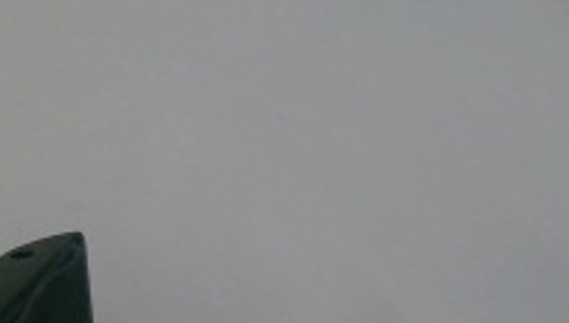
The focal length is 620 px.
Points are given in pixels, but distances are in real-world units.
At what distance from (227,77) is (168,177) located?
0.057 meters

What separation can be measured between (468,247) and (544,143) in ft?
0.274

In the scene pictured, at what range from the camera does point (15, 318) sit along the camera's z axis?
0.071 m

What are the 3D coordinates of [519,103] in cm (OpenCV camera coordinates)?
(10.3, -2.5, 27.3)

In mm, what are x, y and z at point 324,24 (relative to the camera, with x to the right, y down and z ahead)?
(17, -59, 275)

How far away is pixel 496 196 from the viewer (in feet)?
0.727

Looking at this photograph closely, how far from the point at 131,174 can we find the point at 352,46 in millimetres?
125

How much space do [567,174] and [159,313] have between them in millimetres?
174

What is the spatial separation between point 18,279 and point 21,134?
4.46 inches

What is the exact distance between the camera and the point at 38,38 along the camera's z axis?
215 mm

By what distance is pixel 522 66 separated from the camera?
298 millimetres

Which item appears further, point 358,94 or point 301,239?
point 358,94

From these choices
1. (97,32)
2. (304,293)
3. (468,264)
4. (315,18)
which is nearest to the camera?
(304,293)

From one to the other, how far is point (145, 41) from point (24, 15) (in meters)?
0.042

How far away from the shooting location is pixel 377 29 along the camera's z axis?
0.285 m

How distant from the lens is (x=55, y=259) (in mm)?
85

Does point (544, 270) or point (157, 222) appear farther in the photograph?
point (544, 270)

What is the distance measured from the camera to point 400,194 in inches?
8.19

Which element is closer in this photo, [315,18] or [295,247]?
[295,247]

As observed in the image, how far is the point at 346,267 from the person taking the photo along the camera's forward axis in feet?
0.584

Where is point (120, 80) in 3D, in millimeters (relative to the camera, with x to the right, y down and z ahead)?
(-55, -27, 211)

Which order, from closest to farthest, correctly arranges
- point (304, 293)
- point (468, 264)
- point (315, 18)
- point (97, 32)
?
point (304, 293)
point (468, 264)
point (97, 32)
point (315, 18)

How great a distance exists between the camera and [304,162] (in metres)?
0.206
